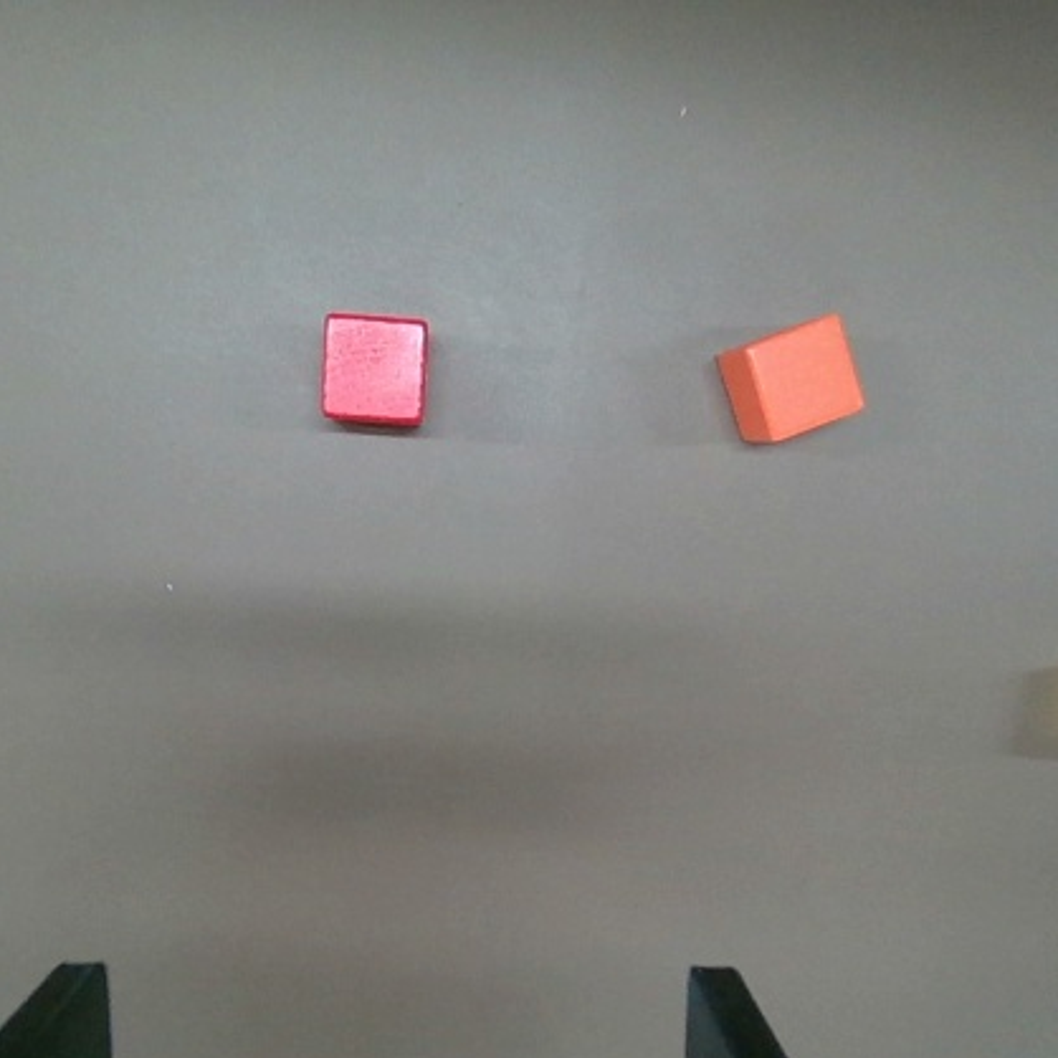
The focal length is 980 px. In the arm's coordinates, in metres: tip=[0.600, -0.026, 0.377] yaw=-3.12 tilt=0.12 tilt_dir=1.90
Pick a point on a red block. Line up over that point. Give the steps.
Red block: at (373, 368)
Spot straight below the gripper: (418, 593)
Offset right in the picture ~ -0.017 m
Offset up in the picture ~ 0.118 m
Picture right, in the arm's axes = (cos(yaw), sin(yaw)) = (cos(-3.12), sin(-3.12)) = (-1.000, -0.022)
Picture up, in the arm's axes = (-sin(yaw), cos(yaw)) = (0.022, -1.000)
Move = offset right * picture right + offset up * picture up = -0.017 * (-1.000, -0.022) + 0.118 * (0.022, -1.000) = (0.020, -0.118) m
Goal = tip + move = (0.600, -0.026) + (0.020, -0.118) = (0.620, -0.144) m
Length of the move = sqrt(0.020**2 + (-0.118)**2) = 0.120 m
Lined up to begin with (within 0.02 m)? 0.120 >= 0.02, so no
